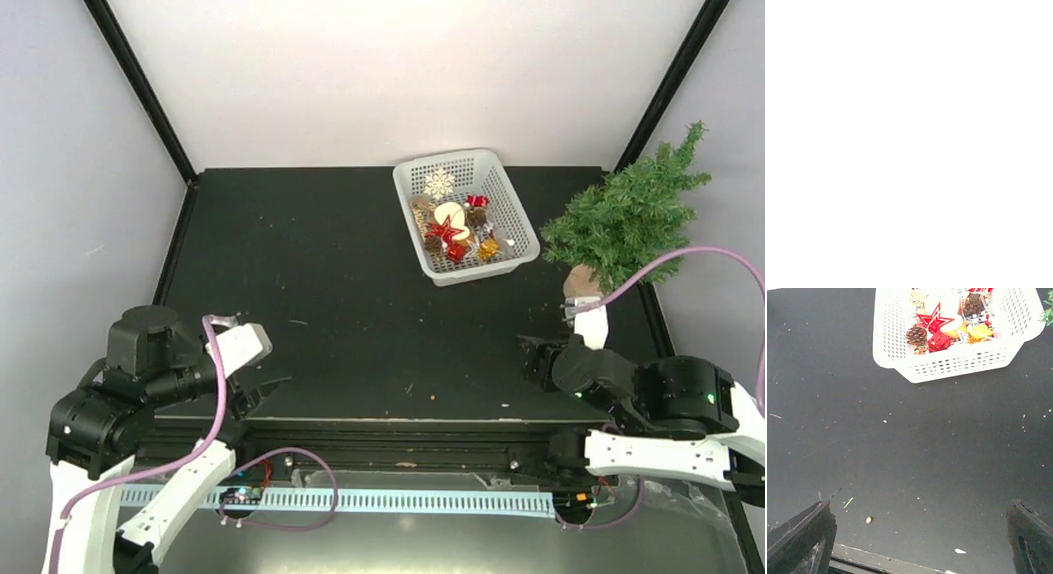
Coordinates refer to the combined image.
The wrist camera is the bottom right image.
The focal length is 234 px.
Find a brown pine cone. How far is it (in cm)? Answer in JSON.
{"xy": [916, 334], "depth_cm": 48.1}
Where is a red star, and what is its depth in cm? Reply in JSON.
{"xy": [934, 321], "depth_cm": 49.1}
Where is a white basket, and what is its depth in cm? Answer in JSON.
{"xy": [952, 365], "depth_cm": 39.7}
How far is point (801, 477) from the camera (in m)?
0.442
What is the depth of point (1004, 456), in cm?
36.5
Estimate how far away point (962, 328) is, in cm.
47.5
